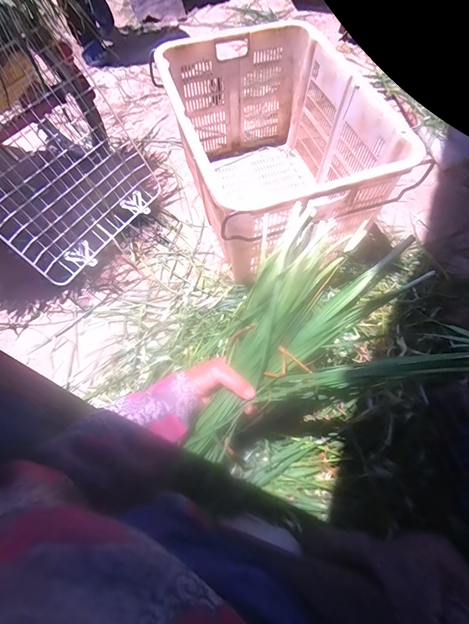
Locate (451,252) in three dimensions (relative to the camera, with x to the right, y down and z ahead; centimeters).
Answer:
(70.8, -19.3, 111.6)

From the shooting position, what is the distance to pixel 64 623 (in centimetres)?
16.2

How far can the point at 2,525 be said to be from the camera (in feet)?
0.634

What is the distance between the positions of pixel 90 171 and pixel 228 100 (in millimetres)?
592

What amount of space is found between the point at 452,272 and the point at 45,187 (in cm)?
120.0

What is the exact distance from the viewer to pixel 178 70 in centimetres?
105.3

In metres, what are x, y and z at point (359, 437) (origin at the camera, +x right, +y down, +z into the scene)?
(0.221, 0.223, 0.604)

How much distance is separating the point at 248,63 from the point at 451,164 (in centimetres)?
81.1

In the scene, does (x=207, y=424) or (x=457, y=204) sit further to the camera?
(x=457, y=204)

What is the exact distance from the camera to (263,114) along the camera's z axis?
127.7cm

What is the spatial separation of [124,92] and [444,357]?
1719 millimetres

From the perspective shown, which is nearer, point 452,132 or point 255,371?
point 255,371

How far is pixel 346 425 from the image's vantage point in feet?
1.996

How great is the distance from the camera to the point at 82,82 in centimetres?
88.7

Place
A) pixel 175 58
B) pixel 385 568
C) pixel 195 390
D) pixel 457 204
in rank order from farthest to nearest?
pixel 457 204 → pixel 175 58 → pixel 195 390 → pixel 385 568

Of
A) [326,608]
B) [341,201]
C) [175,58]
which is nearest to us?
[326,608]

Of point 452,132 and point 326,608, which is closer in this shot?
point 326,608

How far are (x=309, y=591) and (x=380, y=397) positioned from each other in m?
0.417

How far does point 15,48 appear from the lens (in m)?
0.760

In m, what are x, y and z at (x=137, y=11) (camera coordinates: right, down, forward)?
(-0.547, -1.702, 1.928)

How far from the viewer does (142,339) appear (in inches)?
37.14

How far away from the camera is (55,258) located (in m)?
0.893

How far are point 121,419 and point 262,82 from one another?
1225 mm
